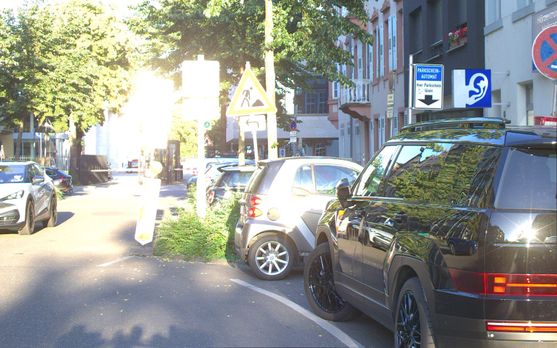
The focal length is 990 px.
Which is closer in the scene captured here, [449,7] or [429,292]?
[429,292]

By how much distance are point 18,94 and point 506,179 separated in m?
38.8

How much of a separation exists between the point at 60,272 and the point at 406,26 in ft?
72.5

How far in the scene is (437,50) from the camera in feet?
92.2

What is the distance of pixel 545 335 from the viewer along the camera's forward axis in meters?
5.37

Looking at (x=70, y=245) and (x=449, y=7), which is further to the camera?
(x=449, y=7)

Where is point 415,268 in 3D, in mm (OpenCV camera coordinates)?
(902, 636, 6455)

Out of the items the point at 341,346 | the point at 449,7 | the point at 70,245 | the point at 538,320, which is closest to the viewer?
the point at 538,320

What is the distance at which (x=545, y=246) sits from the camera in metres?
5.35

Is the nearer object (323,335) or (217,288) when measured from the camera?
(323,335)

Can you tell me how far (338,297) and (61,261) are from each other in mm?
7542

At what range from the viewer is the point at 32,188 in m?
20.8

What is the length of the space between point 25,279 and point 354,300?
5708 mm

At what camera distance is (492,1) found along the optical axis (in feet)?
74.6

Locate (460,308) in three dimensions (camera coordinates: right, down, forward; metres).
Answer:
(1.03, 0.77, 5.56)

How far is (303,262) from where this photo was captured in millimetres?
12277

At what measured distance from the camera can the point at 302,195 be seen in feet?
40.8

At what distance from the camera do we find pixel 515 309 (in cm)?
550

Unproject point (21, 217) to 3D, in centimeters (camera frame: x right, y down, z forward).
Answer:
(-529, 96, 2058)

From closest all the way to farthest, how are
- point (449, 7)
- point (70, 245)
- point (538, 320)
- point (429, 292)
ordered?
point (538, 320) → point (429, 292) → point (70, 245) → point (449, 7)

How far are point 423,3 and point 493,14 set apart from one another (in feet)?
24.3

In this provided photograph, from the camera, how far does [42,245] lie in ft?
60.1

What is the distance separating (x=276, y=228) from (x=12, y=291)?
10.6 ft
